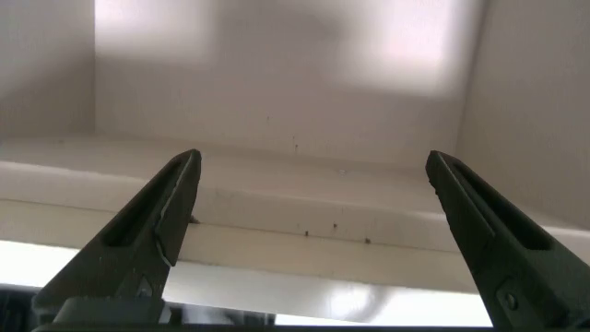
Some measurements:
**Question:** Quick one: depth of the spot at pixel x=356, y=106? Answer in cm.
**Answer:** 25.0

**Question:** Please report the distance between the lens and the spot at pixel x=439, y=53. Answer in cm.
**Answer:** 24.1

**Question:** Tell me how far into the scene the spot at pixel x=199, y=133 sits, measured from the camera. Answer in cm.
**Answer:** 25.5

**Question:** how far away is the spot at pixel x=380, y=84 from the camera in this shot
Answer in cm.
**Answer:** 24.6

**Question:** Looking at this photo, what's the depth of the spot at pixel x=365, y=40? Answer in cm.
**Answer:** 24.0

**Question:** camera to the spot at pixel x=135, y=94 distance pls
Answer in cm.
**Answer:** 25.1

